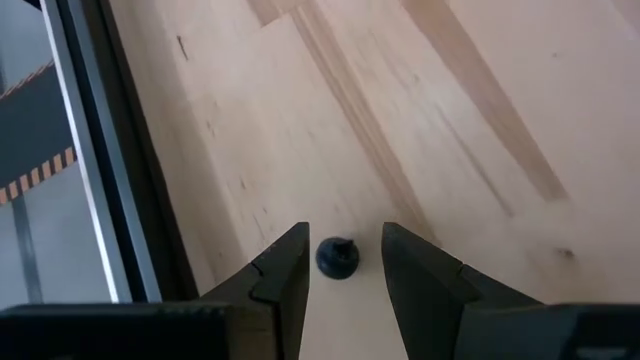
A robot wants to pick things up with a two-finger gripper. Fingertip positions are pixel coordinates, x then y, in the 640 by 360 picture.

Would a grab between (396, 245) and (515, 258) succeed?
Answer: No

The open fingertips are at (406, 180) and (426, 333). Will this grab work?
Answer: No

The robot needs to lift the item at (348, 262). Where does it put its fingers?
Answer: [[295, 256], [389, 262]]

